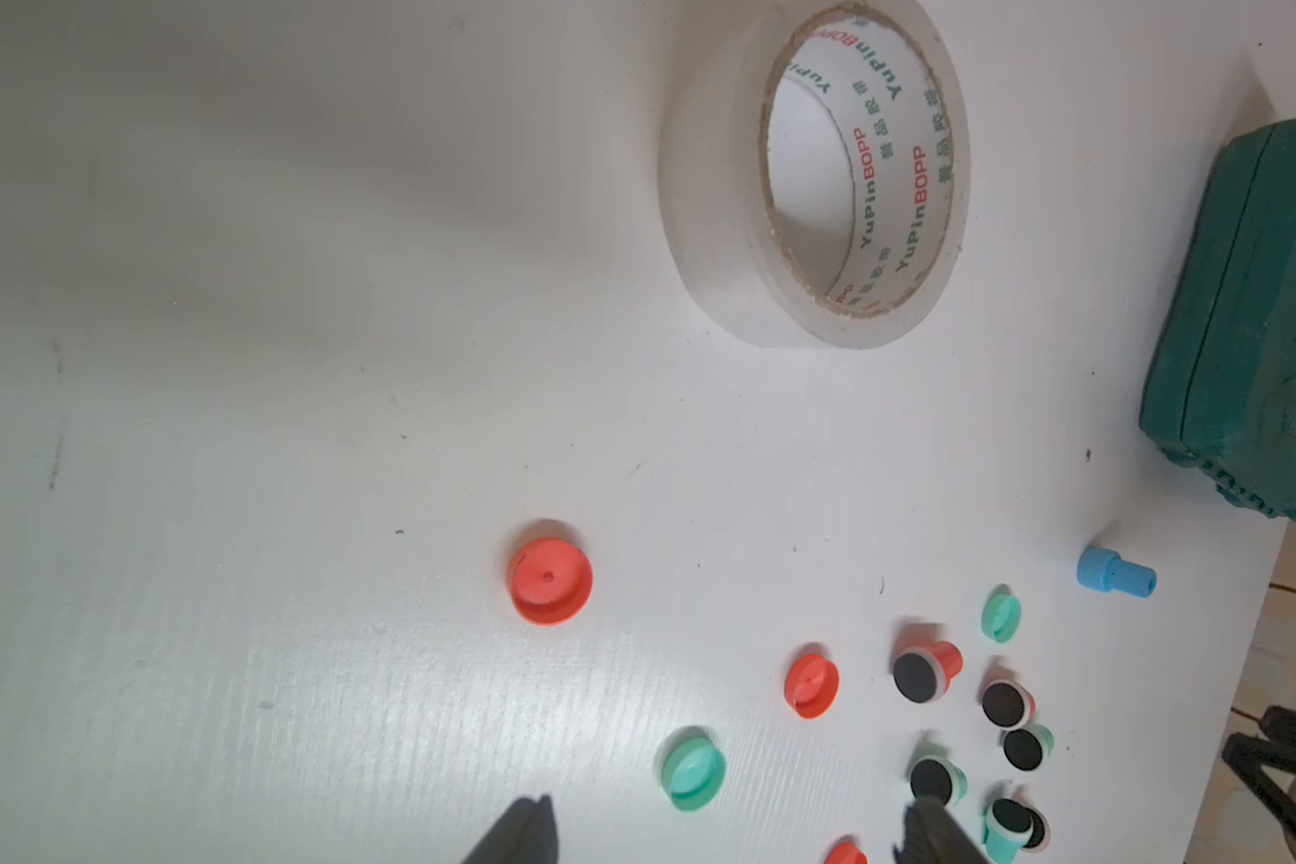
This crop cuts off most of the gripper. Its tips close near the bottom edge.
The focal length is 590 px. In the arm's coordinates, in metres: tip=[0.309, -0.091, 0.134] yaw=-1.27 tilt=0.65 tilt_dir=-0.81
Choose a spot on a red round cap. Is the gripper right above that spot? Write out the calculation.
Red round cap: at (551, 569)
Spot straight below the gripper: (524, 603)
Gap right in the image ≈ 0.010 m
Gap up in the image ≈ 0.009 m
Image right, in the arm's axes = (cos(yaw), sin(yaw)) = (cos(-1.27), sin(-1.27)) = (0.296, -0.955)
Image up, in the arm's axes = (-sin(yaw), cos(yaw)) = (0.955, 0.296)
Move = gap right * image right + gap up * image up = 0.010 * (0.296, -0.955) + 0.009 * (0.955, 0.296) = (0.012, -0.007) m
Goal = tip + move = (0.309, -0.091) + (0.012, -0.007) = (0.321, -0.098) m
Length of the move = sqrt(0.012^2 + (-0.007)^2) = 0.014 m
Lined up (within 0.02 m)? 0.014 < 0.02, so yes
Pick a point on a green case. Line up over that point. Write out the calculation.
Green case: at (1286, 297)
Spot straight below the gripper: (524, 603)
Gap right in the image ≈ 0.433 m
Gap up in the image ≈ 0.109 m
Image right, in the arm's axes = (cos(yaw), sin(yaw)) = (cos(-1.27), sin(-1.27)) = (0.296, -0.955)
Image up, in the arm's axes = (-sin(yaw), cos(yaw)) = (0.955, 0.296)
Move = gap right * image right + gap up * image up = 0.433 * (0.296, -0.955) + 0.109 * (0.955, 0.296) = (0.232, -0.381) m
Goal = tip + move = (0.309, -0.091) + (0.232, -0.381) = (0.541, -0.472) m
Length of the move = sqrt(0.232^2 + (-0.381)^2) = 0.446 m
Lined up to begin with (within 0.02 m)? 0.446 >= 0.02, so no
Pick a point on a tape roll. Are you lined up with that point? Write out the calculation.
Tape roll: at (840, 59)
Spot straight below the gripper: (524, 603)
Gap right in the image ≈ 0.105 m
Gap up in the image ≈ 0.162 m
Image right, in the arm's axes = (cos(yaw), sin(yaw)) = (cos(-1.27), sin(-1.27)) = (0.296, -0.955)
Image up, in the arm's axes = (-sin(yaw), cos(yaw)) = (0.955, 0.296)
Move = gap right * image right + gap up * image up = 0.105 * (0.296, -0.955) + 0.162 * (0.955, 0.296) = (0.186, -0.052) m
Goal = tip + move = (0.309, -0.091) + (0.186, -0.052) = (0.495, -0.143) m
Length of the move = sqrt(0.186^2 + (-0.052)^2) = 0.193 m
Lined up (within 0.02 m)? 0.193 >= 0.02, so no
